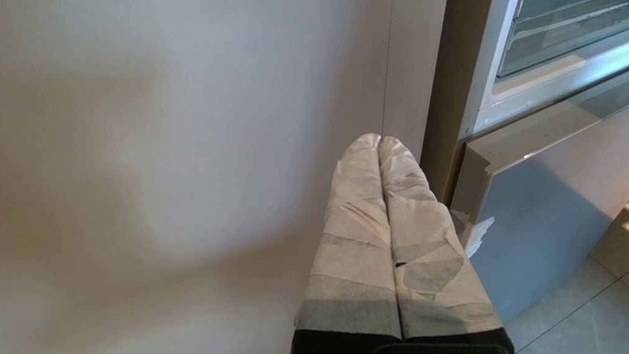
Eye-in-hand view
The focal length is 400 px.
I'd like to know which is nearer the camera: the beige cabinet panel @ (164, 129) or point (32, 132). Point (32, 132)
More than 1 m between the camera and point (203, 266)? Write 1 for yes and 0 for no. 0
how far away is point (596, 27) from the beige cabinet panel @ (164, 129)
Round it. 62 cm
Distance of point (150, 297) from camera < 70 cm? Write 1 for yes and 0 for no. 1
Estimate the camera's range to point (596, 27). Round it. 56 cm
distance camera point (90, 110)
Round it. 27 cm
